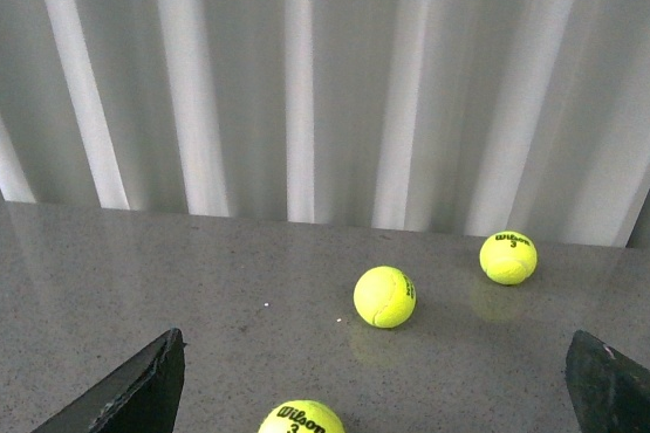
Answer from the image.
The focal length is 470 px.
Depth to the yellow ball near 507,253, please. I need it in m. 0.577 metres
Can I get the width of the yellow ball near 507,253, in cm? 6.7 centimetres
